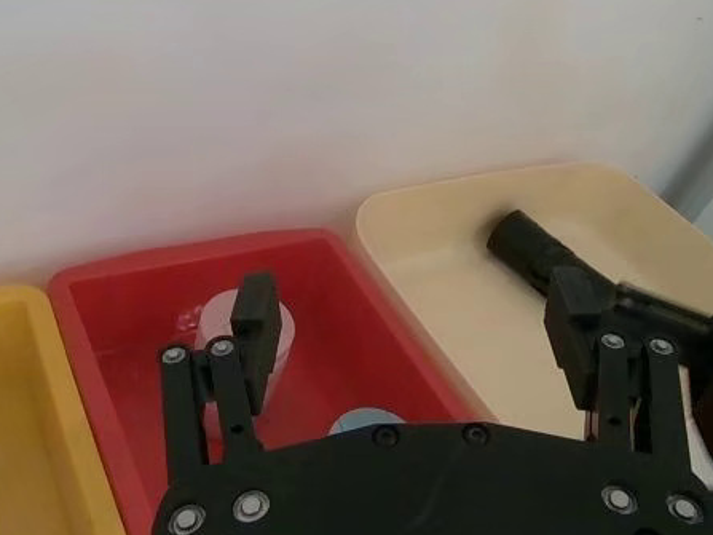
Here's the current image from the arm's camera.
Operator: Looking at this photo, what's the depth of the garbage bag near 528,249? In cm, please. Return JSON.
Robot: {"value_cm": 60.3}
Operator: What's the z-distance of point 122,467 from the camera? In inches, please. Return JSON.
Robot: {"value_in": 11.6}
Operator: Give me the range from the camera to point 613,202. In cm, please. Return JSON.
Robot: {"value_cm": 68.9}
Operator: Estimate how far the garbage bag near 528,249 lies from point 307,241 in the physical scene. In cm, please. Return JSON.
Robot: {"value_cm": 25.8}
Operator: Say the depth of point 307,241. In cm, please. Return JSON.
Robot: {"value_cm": 44.2}
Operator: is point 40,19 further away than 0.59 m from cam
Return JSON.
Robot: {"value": false}
